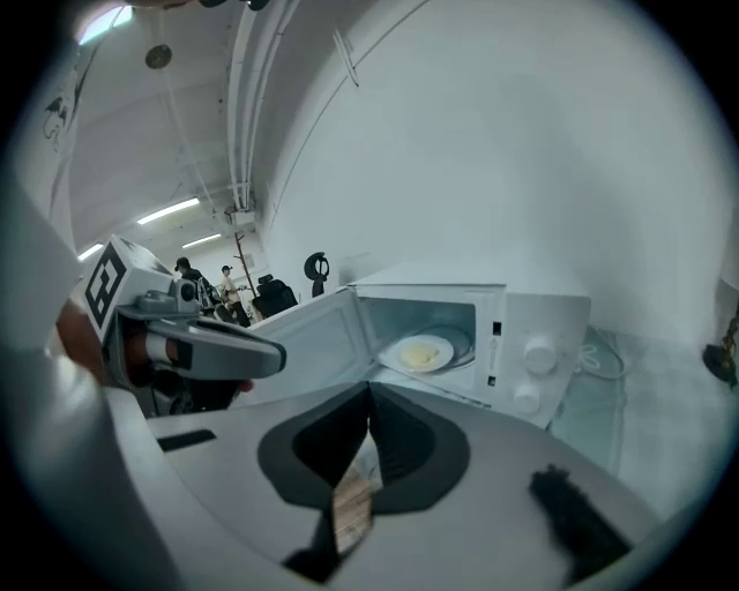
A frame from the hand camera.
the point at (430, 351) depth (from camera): 39.9 cm
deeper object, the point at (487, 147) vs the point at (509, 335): the point at (487, 147)
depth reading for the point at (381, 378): 42.9 cm
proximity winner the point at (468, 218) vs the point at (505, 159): the point at (505, 159)
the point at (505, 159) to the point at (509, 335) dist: 51.0 cm
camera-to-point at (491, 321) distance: 21.8 cm
